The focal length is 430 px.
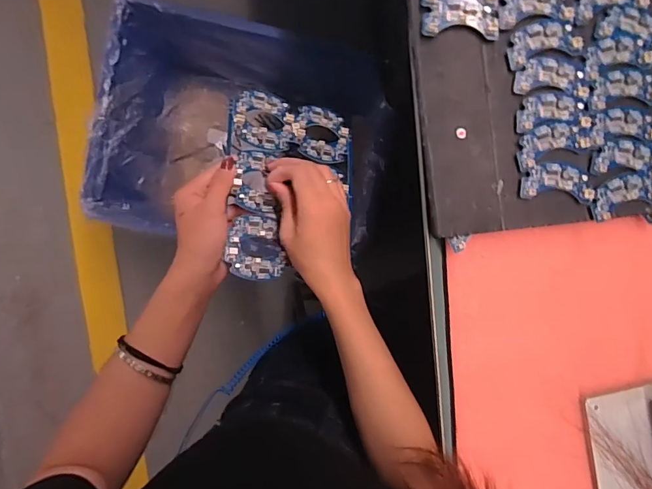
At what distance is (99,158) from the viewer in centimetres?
85.8

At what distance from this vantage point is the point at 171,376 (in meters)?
0.419

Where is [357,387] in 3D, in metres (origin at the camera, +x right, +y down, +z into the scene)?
(0.033, 0.143, 0.419)

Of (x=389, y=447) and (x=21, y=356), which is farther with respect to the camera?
(x=21, y=356)

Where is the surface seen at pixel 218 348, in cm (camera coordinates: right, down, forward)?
(-26.4, 26.6, 111.0)

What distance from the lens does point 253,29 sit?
88.3 cm

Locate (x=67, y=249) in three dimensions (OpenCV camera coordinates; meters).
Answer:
(-0.669, 0.018, 1.227)

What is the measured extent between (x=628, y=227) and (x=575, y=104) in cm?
13.0

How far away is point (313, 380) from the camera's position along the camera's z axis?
557mm

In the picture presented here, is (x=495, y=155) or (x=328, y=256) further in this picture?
(x=328, y=256)

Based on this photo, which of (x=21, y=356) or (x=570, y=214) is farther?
(x=21, y=356)

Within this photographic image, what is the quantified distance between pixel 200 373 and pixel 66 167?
0.598 meters

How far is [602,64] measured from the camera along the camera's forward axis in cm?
36.6

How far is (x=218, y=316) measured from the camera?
1.114m

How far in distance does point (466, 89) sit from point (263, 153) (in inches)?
8.54

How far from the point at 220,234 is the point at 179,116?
2.547ft

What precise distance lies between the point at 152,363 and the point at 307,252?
0.565 ft

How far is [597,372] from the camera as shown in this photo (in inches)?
15.49

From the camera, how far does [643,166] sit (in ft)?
1.187

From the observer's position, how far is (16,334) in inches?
46.35

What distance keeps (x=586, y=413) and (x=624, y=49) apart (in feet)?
1.102
